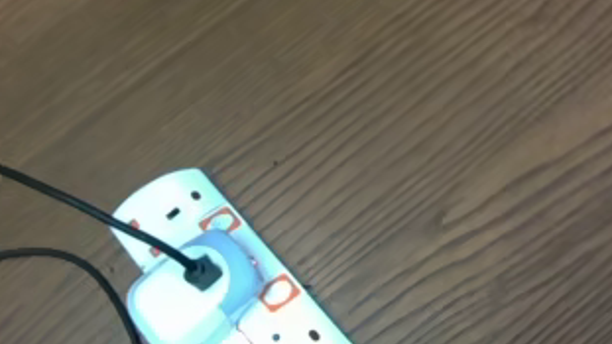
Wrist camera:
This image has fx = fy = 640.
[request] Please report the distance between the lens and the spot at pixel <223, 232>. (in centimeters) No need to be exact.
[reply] I'd say 34 centimeters.
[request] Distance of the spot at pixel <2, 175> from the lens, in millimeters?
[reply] I'd say 426 millimeters.
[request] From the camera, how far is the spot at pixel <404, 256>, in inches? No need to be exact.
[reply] I'd estimate 15 inches.
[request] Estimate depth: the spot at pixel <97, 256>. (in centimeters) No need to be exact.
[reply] I'd estimate 40 centimeters.
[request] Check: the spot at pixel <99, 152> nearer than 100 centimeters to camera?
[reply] Yep.
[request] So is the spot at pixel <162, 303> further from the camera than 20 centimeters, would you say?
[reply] Yep.
